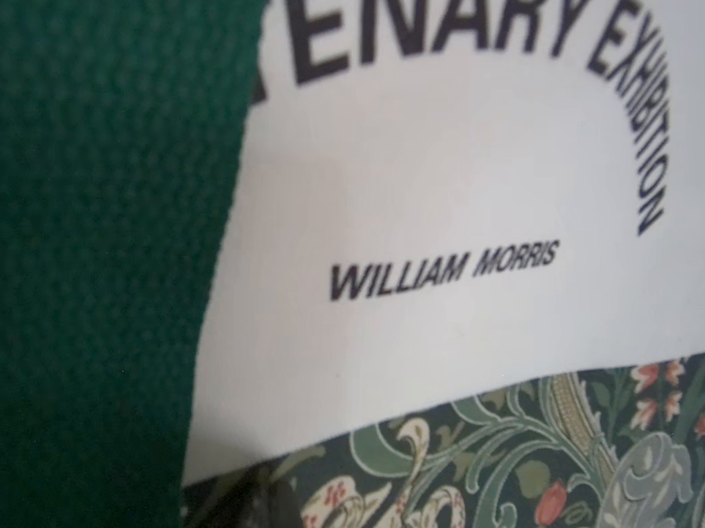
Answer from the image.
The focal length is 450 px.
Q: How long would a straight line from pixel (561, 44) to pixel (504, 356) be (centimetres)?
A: Approx. 7.3 cm.
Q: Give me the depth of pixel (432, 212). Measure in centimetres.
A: Approx. 9.2 cm.
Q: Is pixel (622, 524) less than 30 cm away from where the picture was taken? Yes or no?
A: Yes.
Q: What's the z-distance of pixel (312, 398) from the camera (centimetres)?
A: Approx. 9.4 cm.
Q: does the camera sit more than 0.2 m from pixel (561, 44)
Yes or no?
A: No.
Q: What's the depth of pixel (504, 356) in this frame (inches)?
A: Approx. 5.2 in.
